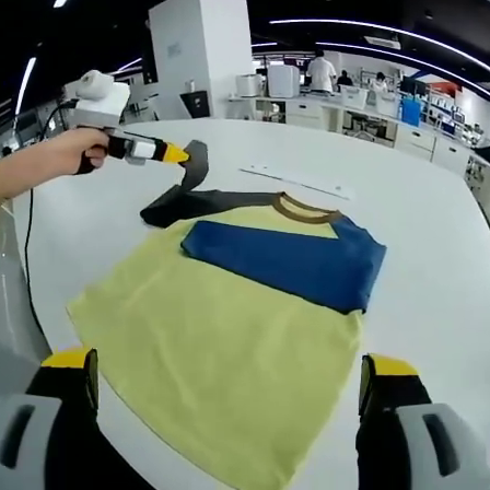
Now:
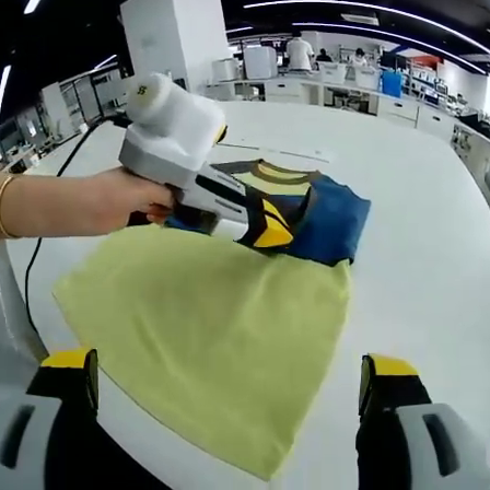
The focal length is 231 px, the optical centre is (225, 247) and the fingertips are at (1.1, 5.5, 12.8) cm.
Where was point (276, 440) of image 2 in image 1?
[278, 469]
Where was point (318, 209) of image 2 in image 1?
[336, 252]
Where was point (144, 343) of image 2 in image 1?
[159, 371]
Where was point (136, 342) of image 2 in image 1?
[151, 370]
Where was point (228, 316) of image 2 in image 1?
[242, 352]
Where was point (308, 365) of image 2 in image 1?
[315, 405]
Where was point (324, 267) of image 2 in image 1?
[337, 314]
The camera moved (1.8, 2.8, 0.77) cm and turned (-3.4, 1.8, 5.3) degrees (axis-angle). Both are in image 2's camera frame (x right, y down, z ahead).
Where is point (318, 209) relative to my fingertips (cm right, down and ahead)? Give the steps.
Match in image 1: (336, 252)
Lens distortion: too large to triangulate
Estimated depth ~ 31.4 cm
Right of the camera ~ 13.5 cm
Down from the camera ~ -5.6 cm
From the fingertips = (right, down, depth) - fingertips = (13.5, -5.6, 31.4) - (1.1, 5.5, 12.8) = (12.4, -11.1, 18.6) cm
Between the fingers? no
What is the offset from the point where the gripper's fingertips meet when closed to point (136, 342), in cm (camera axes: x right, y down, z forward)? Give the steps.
Match in image 1: (151, 370)
Lens distortion: too large to triangulate
Estimated depth ~ 21.3 cm
Right of the camera ~ -9.4 cm
Down from the camera ~ 9.9 cm
From the fingertips = (right, down, depth) - fingertips = (-9.4, 9.9, 21.3) - (1.1, 5.5, 12.8) = (-10.5, 4.4, 8.5) cm
Between the fingers? no
